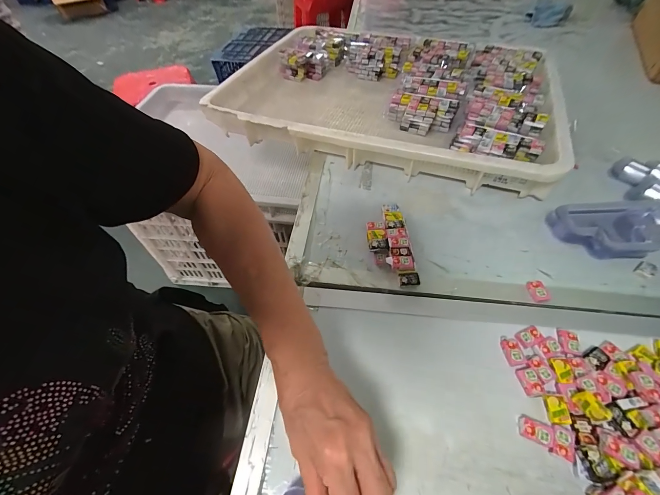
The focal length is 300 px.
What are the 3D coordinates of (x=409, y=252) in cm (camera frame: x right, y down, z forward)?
(10.4, 0.6, 38.4)

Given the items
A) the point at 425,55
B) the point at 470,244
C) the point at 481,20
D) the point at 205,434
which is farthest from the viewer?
the point at 481,20

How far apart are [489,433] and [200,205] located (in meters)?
0.350

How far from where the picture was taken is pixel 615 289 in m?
0.370

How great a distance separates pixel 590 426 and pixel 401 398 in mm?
172

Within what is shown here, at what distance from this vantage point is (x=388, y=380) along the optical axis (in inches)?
12.32

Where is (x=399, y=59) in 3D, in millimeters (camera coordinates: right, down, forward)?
(155, -420, 659)

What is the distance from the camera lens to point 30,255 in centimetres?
26.7

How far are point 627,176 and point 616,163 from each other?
0.041 meters

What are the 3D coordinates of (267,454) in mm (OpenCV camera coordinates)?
(-58, 193, 275)

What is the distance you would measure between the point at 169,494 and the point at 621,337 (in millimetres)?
507

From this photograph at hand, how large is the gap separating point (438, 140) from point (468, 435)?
44.7cm

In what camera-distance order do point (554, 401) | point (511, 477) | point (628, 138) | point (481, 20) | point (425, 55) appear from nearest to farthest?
point (511, 477) < point (554, 401) < point (425, 55) < point (628, 138) < point (481, 20)

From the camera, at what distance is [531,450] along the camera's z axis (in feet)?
0.891

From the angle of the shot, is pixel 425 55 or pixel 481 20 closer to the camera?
pixel 425 55

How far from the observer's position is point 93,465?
0.210m

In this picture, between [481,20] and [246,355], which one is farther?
[481,20]

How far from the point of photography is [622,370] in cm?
29.8

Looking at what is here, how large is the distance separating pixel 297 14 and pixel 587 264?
202.2 centimetres

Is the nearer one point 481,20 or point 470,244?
point 470,244

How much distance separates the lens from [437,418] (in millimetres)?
291

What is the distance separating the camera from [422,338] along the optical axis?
0.338 metres

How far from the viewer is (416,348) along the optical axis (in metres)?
0.334
